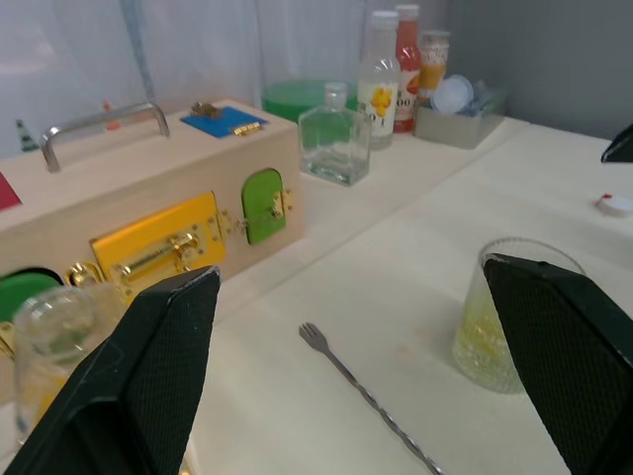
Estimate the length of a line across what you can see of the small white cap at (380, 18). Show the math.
True size ≈ 4.0 cm
Opposite edges: (371, 18), (398, 20)
Size in the image = √((398 − 371)² + (20 − 18)²) = 27 px
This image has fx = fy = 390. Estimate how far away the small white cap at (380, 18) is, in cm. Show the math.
Depth = focal length × true size ÷ size in the image = 390 × 4.0 ÷ 27 = 57.8 cm
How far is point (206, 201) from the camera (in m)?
0.34
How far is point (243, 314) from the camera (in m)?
0.36
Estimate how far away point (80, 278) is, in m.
0.28
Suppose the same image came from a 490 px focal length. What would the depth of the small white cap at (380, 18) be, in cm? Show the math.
Depth = focal length × true size ÷ size in the image = 490 × 4.0 ÷ 27 = 72.6 cm
